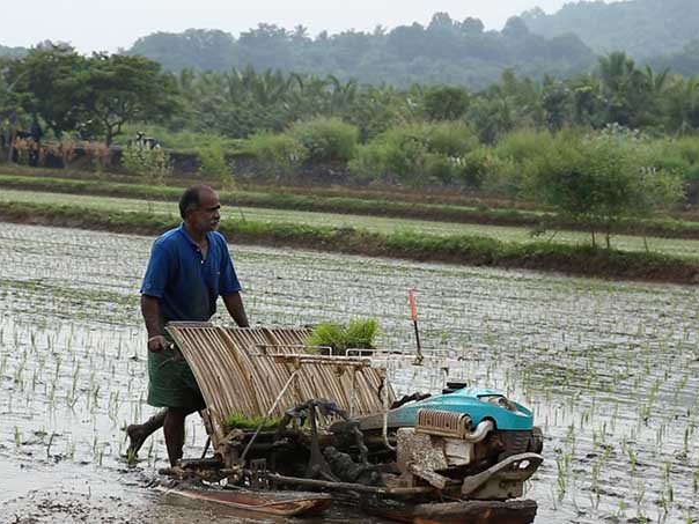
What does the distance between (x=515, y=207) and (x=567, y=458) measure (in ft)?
89.6

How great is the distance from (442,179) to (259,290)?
2615 centimetres

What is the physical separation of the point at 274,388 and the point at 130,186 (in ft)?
97.1

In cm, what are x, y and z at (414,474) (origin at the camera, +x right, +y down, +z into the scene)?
(30, 99, 560)

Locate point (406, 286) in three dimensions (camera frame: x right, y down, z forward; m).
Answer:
(0.86, 0.36, 18.06)

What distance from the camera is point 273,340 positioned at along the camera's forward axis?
6.46 meters

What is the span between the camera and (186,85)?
68098mm

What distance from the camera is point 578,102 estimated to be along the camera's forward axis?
173 feet

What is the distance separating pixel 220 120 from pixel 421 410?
5427cm

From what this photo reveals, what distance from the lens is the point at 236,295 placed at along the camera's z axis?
6.78 meters

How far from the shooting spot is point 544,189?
24.5 meters

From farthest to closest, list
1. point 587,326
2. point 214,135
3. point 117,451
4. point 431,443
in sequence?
point 214,135 → point 587,326 → point 117,451 → point 431,443

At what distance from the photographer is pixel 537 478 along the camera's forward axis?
23.0 ft

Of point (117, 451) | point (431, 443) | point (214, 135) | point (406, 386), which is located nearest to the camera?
point (431, 443)

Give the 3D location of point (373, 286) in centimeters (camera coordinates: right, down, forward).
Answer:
(35, 35, 1750)

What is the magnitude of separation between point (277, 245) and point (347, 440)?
59.8ft

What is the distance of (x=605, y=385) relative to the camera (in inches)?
405

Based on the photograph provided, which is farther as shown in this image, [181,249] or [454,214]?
[454,214]

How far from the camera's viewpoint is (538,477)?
703 cm

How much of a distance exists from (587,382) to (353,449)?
4.68 metres

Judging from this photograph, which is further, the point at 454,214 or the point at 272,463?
the point at 454,214

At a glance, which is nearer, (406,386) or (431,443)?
(431,443)

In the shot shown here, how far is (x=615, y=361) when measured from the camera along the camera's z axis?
1176cm
